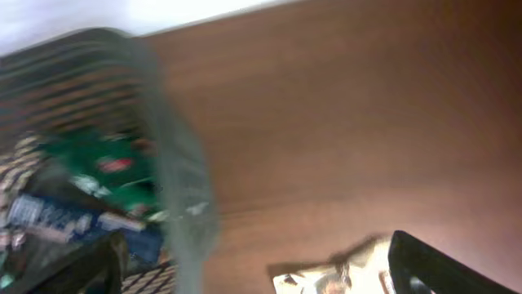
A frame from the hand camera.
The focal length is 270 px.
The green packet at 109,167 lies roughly 0.325 m from the fingertips.
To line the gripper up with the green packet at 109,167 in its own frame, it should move 0.201 m to the left and 0.101 m down.
